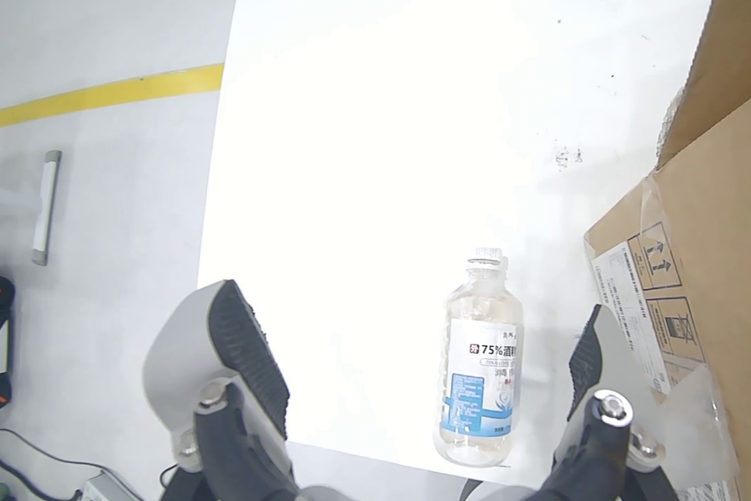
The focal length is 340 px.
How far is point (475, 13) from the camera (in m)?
0.35
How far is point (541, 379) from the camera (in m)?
0.32
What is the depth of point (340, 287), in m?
0.37
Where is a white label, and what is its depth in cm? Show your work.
Position in the image: (482, 350)
Endpoints: (475, 435), (485, 322)
Span in the image = sqrt((485 - 475)^2 + (435 - 322)^2) = 113 px
Actual span: about 8.8 cm
Depth = focal length * actual span / span in the image = 340 * 8.8 / 113 = 26.5 cm
